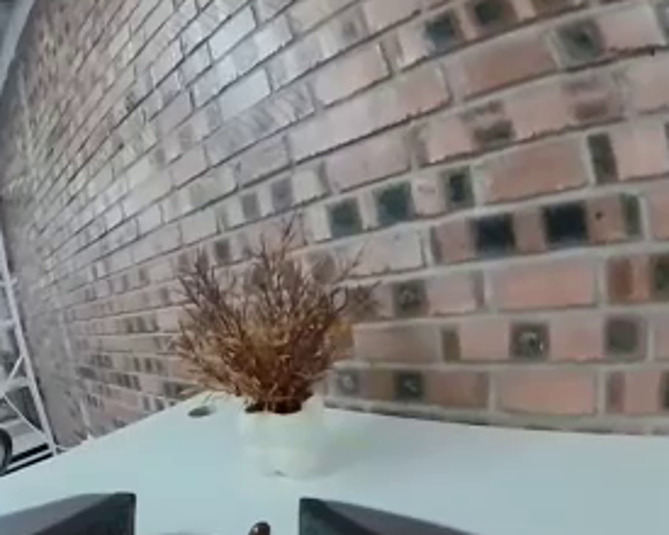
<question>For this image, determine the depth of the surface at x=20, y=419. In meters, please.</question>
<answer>1.790</answer>
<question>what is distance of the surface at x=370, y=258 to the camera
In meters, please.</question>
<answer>0.514</answer>
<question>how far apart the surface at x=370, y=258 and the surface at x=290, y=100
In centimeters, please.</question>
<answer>26.6</answer>
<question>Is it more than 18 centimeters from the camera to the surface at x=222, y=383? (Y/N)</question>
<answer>Y</answer>
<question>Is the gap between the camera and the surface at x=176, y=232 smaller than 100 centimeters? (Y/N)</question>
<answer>Y</answer>
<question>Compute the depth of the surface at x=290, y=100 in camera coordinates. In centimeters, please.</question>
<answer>54.7</answer>
